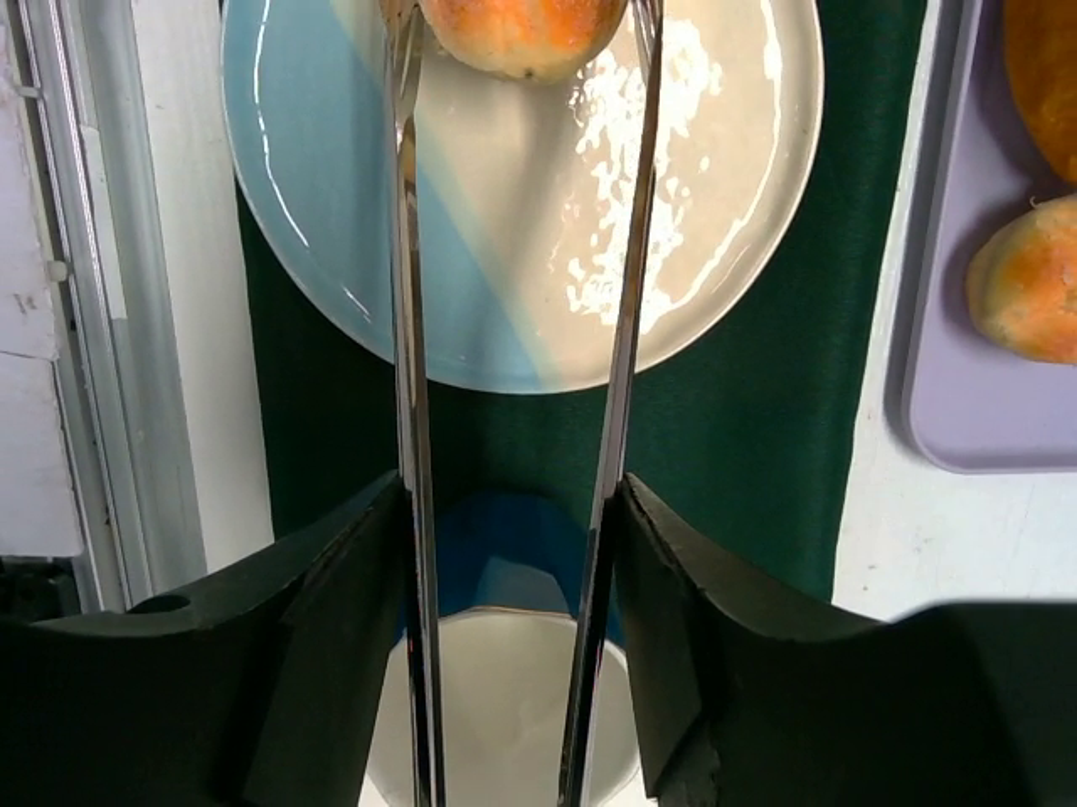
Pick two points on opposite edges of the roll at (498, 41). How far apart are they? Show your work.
Real size: about 4.9 cm
Endpoints: (436, 41), (610, 41)
Size in pixels = 610 - 436 = 174 px
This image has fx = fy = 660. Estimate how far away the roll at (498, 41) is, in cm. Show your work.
Distance from the camera = focal length * real size / size in pixels = 660 * 4.9 / 174 = 18.6 cm
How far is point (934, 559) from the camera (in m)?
0.317
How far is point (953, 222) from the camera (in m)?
0.266
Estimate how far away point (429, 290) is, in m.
0.251
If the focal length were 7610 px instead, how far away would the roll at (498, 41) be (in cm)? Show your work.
Distance from the camera = focal length * real size / size in pixels = 7610 * 4.9 / 174 = 214.3 cm
